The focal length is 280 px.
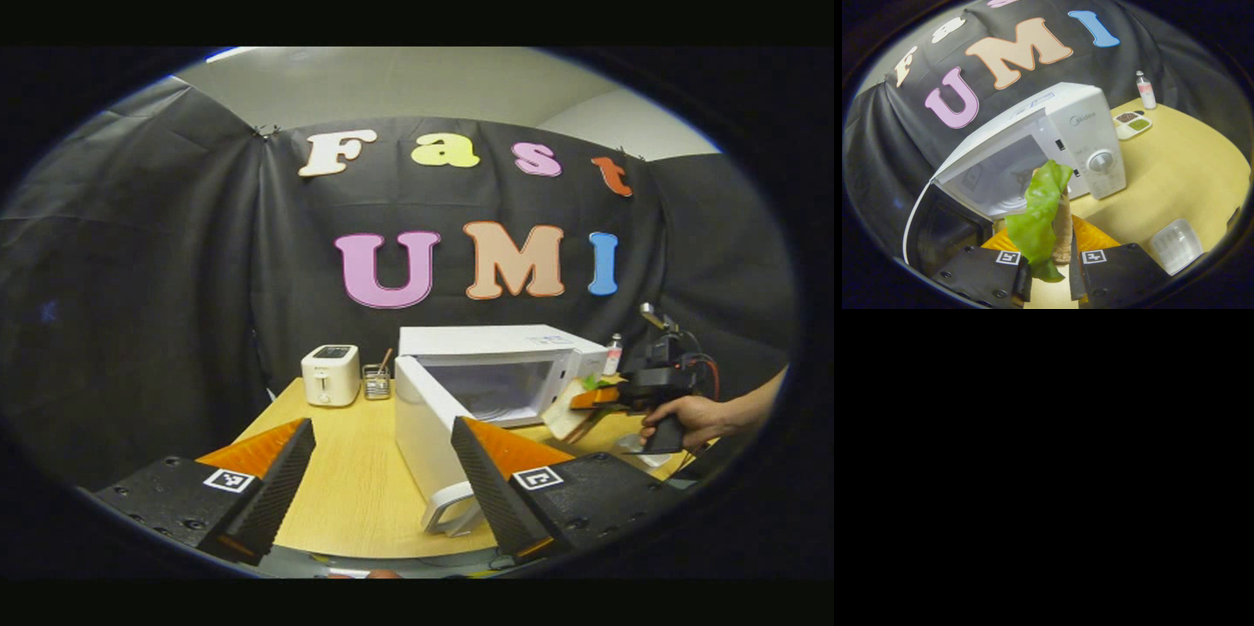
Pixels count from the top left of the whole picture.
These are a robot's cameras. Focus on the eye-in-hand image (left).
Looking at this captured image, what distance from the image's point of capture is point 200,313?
0.595 m

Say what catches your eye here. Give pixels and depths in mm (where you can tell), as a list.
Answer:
- small wire holder [375, 382]
- white toaster [331, 375]: 662 mm
- white microwave [501, 366]
- sandwich [568, 410]

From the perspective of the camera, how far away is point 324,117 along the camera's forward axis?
751 mm

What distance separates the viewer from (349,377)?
70.2 cm

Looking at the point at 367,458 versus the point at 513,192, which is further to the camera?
the point at 513,192

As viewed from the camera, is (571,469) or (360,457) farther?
(360,457)

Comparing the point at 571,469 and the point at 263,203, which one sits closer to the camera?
the point at 571,469

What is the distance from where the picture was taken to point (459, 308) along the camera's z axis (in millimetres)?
861

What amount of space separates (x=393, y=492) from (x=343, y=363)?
0.411 meters

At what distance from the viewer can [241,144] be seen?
0.647 meters

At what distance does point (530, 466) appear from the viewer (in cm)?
8.8

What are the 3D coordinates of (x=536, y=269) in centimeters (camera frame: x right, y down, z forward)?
(39.4, -16.0, 84.2)

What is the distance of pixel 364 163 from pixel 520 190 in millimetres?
522

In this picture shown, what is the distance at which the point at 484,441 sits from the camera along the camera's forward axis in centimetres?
11.4

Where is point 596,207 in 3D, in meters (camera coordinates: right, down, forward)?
(0.674, -0.438, 0.797)

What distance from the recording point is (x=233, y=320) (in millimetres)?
732

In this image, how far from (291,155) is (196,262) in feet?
1.780

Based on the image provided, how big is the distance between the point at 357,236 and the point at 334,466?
28.16 inches
